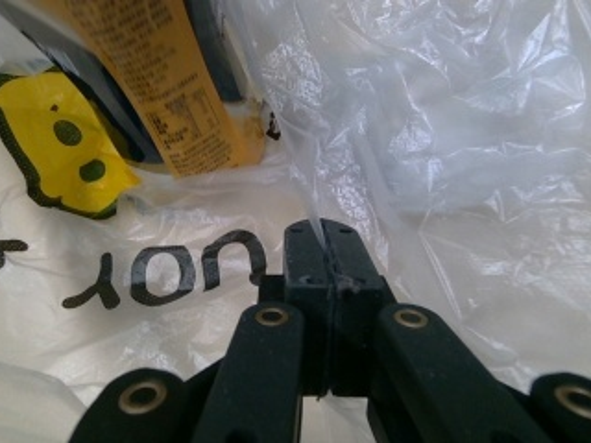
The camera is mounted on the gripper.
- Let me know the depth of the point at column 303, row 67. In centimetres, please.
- 18.9 centimetres
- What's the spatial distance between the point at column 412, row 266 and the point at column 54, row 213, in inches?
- 6.0 inches
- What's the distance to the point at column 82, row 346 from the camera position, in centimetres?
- 15.2 centimetres
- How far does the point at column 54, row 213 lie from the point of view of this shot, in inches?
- 6.7 inches
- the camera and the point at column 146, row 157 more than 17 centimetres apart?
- Nope
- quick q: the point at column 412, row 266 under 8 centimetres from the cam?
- Nope
